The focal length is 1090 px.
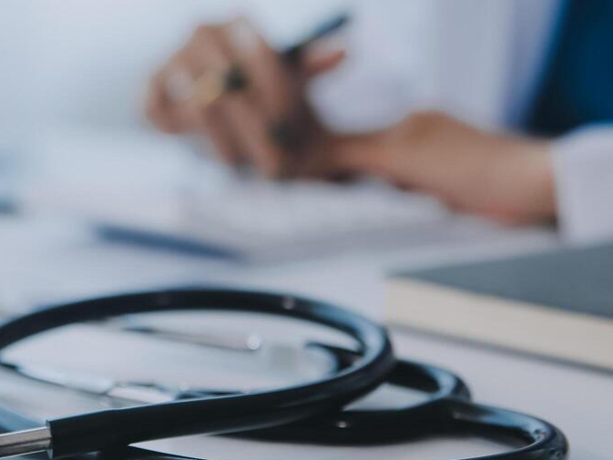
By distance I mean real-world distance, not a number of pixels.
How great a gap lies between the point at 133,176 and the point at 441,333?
16.1 inches

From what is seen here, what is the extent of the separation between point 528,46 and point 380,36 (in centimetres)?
14

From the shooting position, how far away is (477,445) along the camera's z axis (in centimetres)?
29

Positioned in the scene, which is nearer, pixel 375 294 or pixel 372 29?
pixel 375 294

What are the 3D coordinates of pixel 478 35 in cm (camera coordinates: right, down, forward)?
(16, -18, 103)

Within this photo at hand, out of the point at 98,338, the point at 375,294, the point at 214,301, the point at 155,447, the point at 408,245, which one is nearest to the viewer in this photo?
the point at 155,447

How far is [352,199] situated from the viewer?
69cm

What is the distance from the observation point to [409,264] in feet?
1.88

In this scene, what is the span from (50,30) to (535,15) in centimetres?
69

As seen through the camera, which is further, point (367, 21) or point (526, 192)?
point (367, 21)

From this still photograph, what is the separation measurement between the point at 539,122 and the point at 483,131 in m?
0.39

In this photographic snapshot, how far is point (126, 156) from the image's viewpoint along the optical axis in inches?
37.9

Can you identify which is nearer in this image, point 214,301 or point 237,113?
point 214,301

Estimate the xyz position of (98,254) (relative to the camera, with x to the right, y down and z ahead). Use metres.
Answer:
(-0.11, 0.01, 0.57)

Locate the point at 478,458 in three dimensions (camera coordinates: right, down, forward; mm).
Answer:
(35, 47, 229)

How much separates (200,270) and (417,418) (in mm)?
266

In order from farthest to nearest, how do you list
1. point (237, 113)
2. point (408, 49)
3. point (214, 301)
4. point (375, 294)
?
point (408, 49)
point (237, 113)
point (375, 294)
point (214, 301)

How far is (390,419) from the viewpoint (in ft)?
0.89

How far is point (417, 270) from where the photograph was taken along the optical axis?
0.41 metres

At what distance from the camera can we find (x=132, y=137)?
4.39ft

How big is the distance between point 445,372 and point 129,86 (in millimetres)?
1303

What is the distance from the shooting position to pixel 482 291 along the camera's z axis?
0.39 metres

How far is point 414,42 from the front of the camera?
104 centimetres
